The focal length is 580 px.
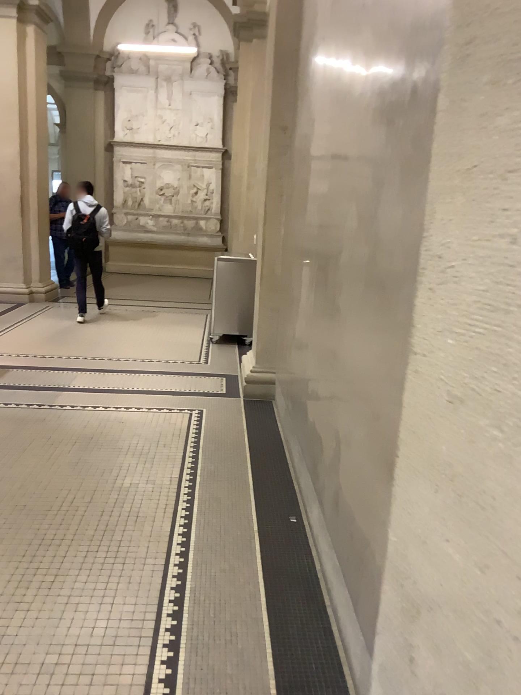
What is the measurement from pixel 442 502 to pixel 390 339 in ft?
2.92

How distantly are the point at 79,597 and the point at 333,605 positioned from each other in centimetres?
99

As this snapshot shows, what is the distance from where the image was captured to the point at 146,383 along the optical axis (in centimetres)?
473

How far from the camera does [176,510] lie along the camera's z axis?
2928mm

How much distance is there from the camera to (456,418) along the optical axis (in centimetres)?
77

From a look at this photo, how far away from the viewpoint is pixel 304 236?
3.41 m

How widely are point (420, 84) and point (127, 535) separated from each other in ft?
7.26

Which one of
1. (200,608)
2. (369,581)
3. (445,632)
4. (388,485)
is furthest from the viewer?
(200,608)

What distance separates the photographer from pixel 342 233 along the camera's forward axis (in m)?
2.41

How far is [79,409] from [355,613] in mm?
2958

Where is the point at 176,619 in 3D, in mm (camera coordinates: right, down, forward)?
(-319, 1022, 2156)

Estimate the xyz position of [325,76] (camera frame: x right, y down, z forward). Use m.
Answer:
(0.33, -1.38, 2.95)

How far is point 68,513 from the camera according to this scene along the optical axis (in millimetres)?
2838

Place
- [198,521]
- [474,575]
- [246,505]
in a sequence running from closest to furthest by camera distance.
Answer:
[474,575] < [198,521] < [246,505]

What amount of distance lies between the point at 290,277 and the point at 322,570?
7.43 feet

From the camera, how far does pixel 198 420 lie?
4191 mm

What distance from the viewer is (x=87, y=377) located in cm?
472

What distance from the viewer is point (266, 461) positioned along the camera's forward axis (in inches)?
142

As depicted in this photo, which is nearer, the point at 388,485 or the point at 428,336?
the point at 428,336

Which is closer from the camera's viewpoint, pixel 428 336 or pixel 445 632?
pixel 445 632

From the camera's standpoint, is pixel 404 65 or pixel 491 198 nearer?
pixel 491 198

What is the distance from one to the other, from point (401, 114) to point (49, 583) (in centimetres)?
215

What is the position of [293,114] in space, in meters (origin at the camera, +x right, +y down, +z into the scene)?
(0.23, -1.68, 4.18)
